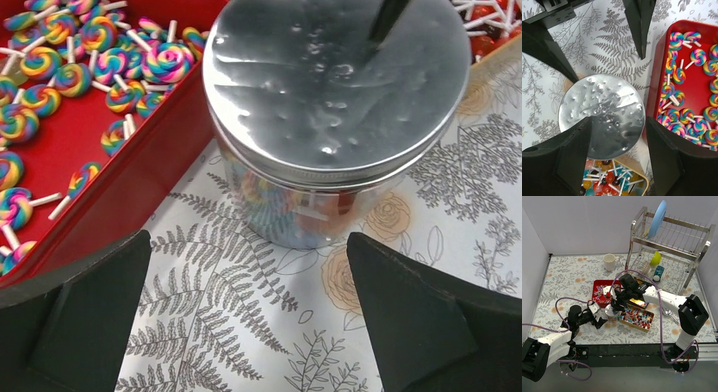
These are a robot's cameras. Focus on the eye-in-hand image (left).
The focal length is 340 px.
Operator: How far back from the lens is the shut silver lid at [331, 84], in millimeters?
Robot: 103 millimeters from the camera.
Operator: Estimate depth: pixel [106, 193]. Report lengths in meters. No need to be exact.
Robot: 0.15 meters or so.
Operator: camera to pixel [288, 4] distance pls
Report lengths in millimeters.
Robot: Maybe 114 millimeters.
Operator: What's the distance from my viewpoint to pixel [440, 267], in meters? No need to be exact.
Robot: 0.19 meters from the camera.
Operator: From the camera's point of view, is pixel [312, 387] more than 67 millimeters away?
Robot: yes
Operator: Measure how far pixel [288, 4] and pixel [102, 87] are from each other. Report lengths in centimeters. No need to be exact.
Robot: About 16 centimeters apart.
